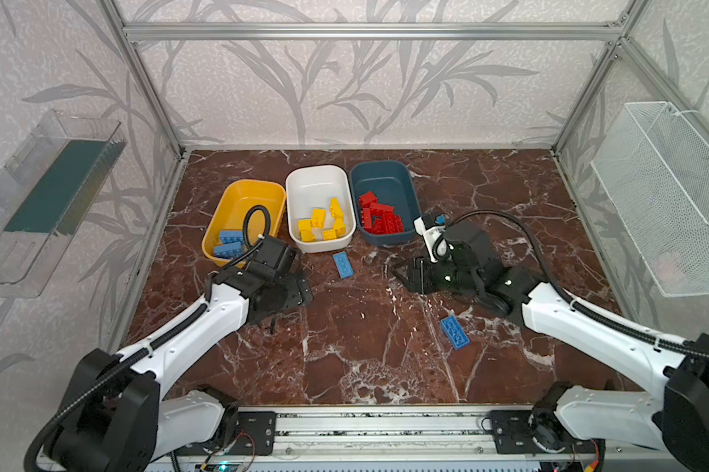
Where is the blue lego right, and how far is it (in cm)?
(450, 324), 86.7 cm
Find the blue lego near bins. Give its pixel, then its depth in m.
(344, 268), 0.970 m
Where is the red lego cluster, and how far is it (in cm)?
(378, 218), 103.8 cm
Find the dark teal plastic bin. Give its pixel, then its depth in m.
(393, 182), 1.136 m
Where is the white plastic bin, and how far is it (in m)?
(309, 188), 1.115 m
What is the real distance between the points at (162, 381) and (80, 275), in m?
0.542
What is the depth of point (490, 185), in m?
1.145
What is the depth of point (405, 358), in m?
0.842
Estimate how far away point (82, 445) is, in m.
0.418
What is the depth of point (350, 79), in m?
1.091
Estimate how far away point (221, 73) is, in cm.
107.1
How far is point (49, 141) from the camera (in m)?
0.757
